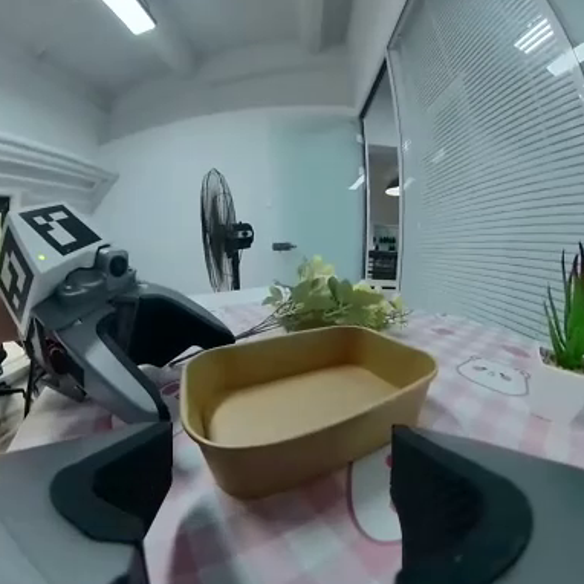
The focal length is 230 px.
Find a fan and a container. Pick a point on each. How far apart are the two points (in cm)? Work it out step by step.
Fan: at (228, 237), depth ≈ 129.6 cm
Container: at (279, 410), depth ≈ 17.1 cm
Offset in the image plane ≈ 59.5 cm
Depth offset = 129.6 − 17.1 = 112.5 cm
Straight-line distance = √(offset in the image plane² + depth offset²) = √(59.5² + 112.5²) = 127.3 cm
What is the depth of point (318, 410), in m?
0.168
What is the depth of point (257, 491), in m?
0.105
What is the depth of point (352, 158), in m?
1.940
